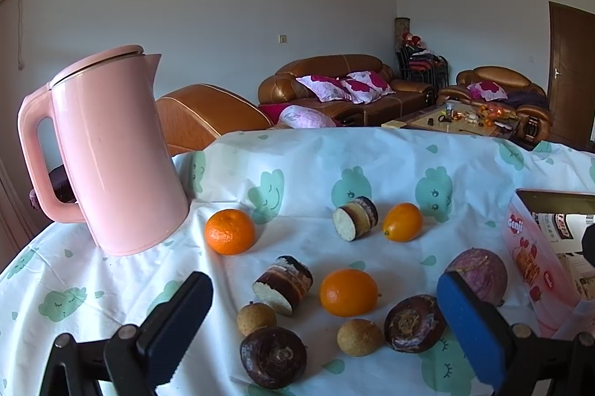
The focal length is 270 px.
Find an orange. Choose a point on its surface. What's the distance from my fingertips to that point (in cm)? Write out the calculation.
Where the fingertips would meet: pixel (323, 267), depth: about 13.1 cm
Orange: pixel (347, 292), depth: about 16.8 cm
Forward = object depth - fingertip depth = 16.8 - 13.1 = 3.7 cm
Right of the fingertips: about 1.6 cm
Down from the fingertips: about 2.7 cm
Distance = sqrt(forward^2 + right^2 + down^2) = sqrt(3.7^2 + 1.6^2 + 2.7^2) = 4.9 cm
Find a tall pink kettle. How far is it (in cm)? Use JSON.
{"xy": [131, 200], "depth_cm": 23.0}
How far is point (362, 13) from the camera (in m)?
3.19
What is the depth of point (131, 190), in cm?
22.8
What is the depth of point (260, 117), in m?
1.13
